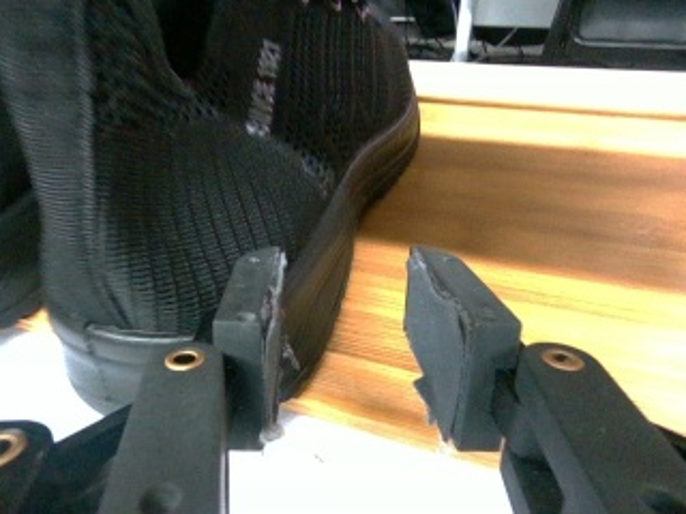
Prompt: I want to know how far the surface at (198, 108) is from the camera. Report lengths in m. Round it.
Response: Somewhere near 0.13m.

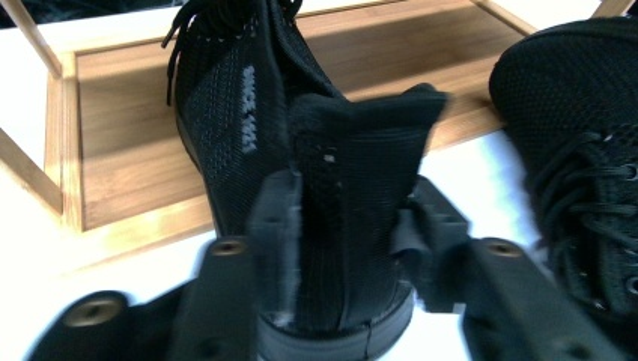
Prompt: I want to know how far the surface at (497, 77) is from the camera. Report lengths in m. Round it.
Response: Somewhere near 0.23m.

